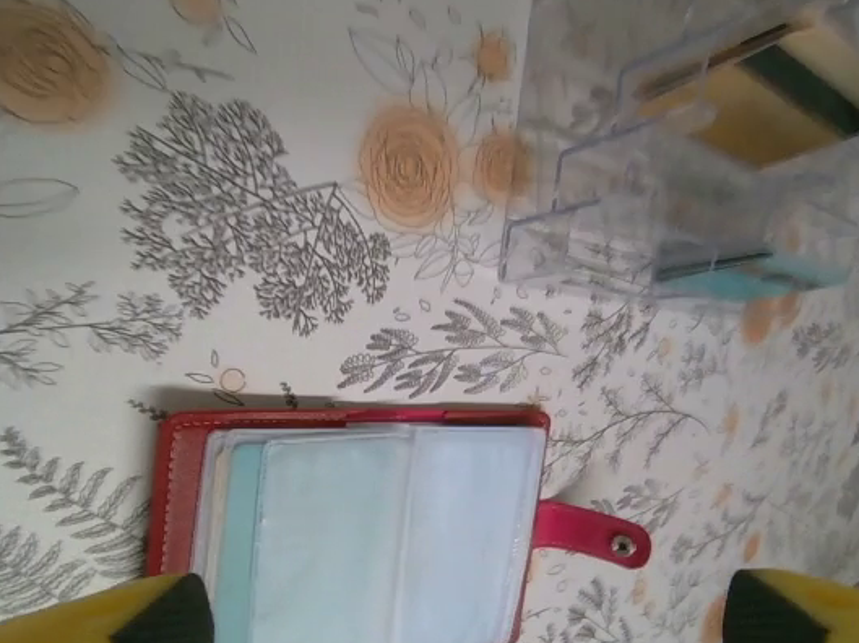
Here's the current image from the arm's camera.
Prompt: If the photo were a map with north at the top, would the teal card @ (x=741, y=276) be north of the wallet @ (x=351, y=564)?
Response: yes

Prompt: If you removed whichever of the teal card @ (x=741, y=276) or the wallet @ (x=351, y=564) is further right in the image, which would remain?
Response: the wallet

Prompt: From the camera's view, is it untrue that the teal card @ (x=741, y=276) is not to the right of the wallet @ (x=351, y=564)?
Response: yes

